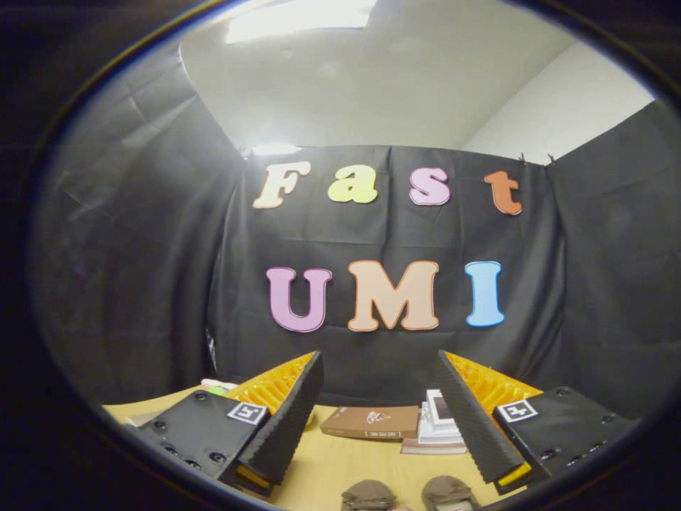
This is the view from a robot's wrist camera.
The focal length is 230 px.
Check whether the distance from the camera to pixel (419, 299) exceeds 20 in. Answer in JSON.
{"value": true}
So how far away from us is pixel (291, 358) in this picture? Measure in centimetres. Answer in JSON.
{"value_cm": 92.1}
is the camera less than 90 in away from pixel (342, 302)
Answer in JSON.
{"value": true}
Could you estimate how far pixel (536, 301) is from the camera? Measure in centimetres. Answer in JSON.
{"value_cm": 70.0}
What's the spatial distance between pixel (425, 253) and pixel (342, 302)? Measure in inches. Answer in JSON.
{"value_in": 16.5}
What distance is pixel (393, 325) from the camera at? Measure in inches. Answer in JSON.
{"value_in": 33.9}
